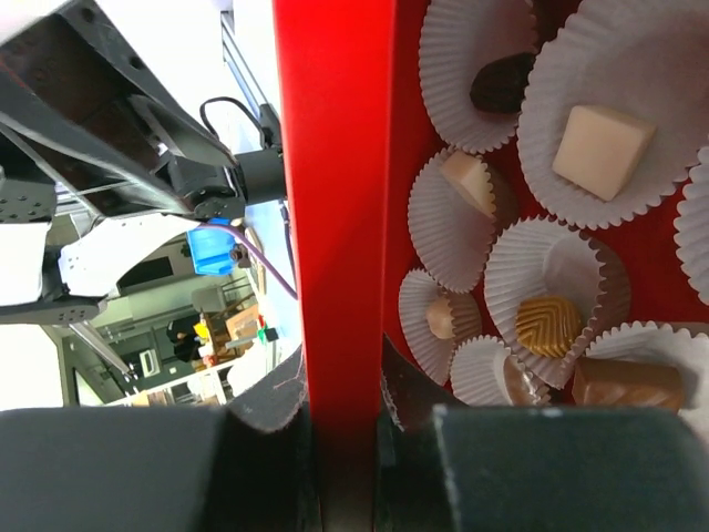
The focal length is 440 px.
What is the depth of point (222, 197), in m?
0.472
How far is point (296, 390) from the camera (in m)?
0.085
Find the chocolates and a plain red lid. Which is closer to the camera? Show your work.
Chocolates: pixel (600, 145), depth ≈ 15.6 cm
Plain red lid: pixel (334, 166), depth ≈ 5.3 cm
Compare the depths: 5.3 < 15.6
Closer: plain red lid
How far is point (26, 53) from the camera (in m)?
0.233
